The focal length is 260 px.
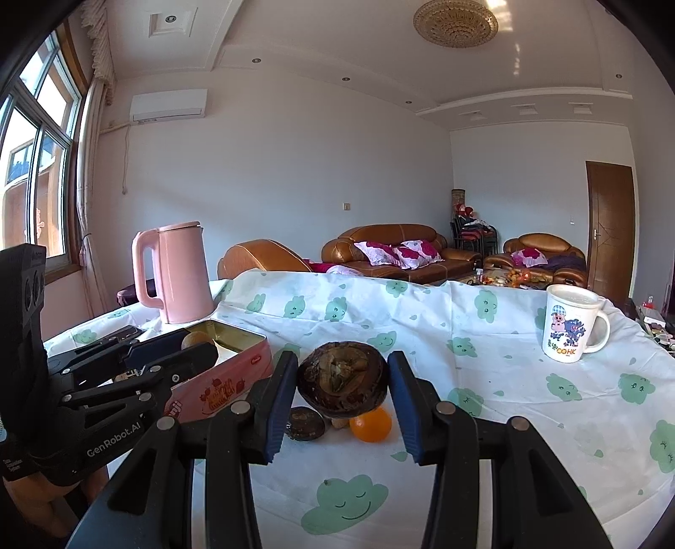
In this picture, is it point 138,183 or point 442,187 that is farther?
point 442,187

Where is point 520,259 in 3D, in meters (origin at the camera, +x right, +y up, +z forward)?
(2.378, 0.412, 2.816)

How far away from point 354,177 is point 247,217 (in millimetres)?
1474

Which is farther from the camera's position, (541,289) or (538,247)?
(538,247)

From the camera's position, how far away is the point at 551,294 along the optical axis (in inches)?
11.16

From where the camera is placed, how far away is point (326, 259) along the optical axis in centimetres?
288.9

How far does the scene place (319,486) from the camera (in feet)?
0.511

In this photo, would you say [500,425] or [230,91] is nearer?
[500,425]

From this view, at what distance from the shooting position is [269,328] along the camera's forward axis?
46.4cm

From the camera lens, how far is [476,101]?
2651 millimetres

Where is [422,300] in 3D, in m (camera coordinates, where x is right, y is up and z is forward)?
(0.149, -0.016, 0.453)

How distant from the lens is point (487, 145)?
3.534 m

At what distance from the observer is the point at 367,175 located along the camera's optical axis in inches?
125.80

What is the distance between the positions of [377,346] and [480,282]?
5.889 feet

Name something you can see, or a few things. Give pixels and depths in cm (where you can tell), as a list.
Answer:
- open pink tin (236, 375): 26.7 cm
- dark round fruit (304, 423): 20.3 cm
- worktop (546, 445)
- cartoon mug (569, 325)

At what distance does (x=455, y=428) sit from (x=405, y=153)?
13.667 feet

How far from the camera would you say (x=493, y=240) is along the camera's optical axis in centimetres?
373.4

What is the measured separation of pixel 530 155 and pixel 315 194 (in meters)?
3.564
